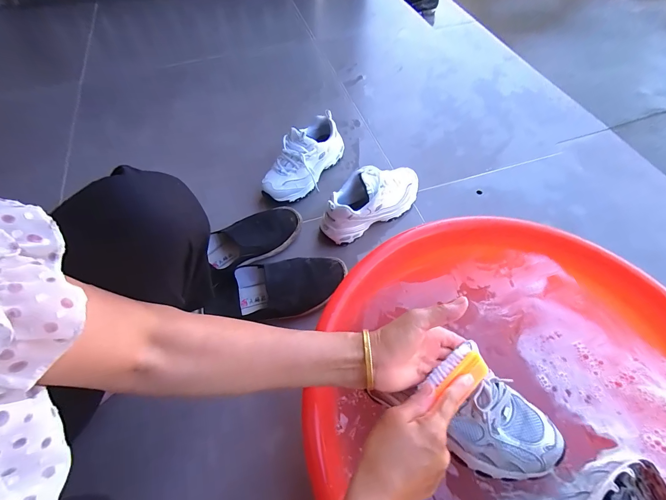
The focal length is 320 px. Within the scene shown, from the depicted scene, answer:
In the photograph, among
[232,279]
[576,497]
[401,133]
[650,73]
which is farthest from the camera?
[650,73]

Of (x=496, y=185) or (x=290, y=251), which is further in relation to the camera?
(x=496, y=185)

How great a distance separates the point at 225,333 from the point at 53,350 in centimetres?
13.0

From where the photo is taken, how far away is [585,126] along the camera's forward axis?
1055mm

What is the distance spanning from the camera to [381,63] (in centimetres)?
107.3

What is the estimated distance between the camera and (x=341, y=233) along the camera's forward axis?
655 millimetres

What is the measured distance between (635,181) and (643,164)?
17.0 centimetres

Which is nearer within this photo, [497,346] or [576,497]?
[576,497]

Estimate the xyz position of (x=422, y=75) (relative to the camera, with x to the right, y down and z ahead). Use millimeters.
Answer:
(286, -560, 1025)

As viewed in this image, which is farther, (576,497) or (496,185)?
(496,185)

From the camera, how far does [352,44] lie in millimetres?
1153

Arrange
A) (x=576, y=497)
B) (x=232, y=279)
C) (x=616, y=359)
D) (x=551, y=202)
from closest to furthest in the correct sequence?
(x=576, y=497)
(x=616, y=359)
(x=232, y=279)
(x=551, y=202)

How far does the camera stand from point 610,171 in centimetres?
88.2

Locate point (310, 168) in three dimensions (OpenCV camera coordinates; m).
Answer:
(-0.051, -0.188, 0.734)

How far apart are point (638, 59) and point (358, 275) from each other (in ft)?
7.532

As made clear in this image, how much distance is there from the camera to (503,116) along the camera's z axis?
2.977 feet

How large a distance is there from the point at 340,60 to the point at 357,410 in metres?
1.083

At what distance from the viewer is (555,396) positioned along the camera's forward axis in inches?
17.23

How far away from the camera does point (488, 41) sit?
1.224 metres

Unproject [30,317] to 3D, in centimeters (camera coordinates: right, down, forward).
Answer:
(-16.5, 3.7, 17.4)

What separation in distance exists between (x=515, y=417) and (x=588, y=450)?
0.110m

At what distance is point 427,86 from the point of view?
39.33 inches

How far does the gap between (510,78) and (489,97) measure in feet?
1.110
